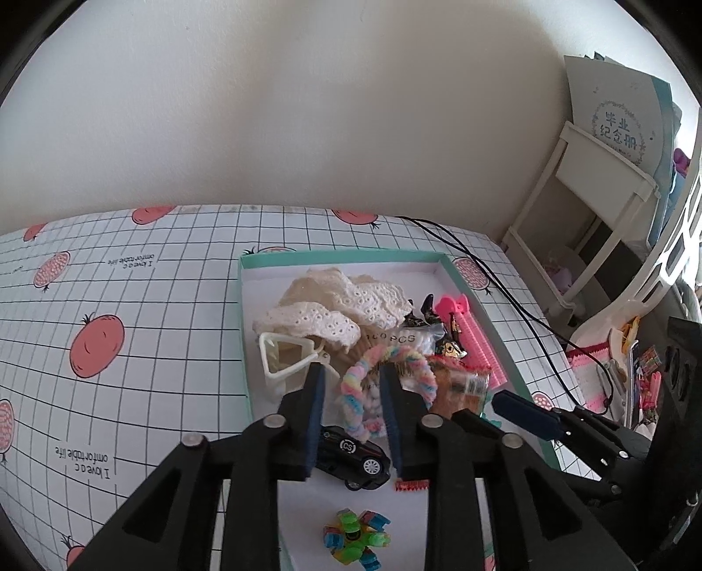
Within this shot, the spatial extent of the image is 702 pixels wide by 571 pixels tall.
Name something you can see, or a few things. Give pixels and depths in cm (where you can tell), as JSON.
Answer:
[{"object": "worktop", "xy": [131, 272], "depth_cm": 21.6}, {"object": "pastel plush ring", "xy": [352, 402]}, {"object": "multicoloured block toy", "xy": [355, 536]}, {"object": "black toy car", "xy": [351, 452], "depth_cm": 14.1}]

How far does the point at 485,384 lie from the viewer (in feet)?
0.522

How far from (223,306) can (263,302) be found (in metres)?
0.038

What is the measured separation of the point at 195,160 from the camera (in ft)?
1.006

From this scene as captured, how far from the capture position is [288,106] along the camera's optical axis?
0.283m

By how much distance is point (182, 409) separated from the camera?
15.8 cm

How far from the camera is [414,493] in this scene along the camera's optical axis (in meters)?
0.156

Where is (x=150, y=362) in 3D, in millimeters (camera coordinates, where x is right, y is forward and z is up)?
(-161, 170, -49)

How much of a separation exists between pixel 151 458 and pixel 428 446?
18.5 cm

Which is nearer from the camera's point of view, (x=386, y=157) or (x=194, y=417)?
(x=194, y=417)

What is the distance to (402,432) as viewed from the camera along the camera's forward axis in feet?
0.246

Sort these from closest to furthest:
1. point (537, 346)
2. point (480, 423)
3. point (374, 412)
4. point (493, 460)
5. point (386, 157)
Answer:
point (493, 460)
point (480, 423)
point (374, 412)
point (537, 346)
point (386, 157)

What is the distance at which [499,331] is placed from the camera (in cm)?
28.7

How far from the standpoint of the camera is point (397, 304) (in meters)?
0.193

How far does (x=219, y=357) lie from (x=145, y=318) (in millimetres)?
86

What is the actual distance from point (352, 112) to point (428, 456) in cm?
38.8

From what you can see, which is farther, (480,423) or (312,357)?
(312,357)

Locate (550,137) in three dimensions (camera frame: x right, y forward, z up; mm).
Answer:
(378, 331, 311)
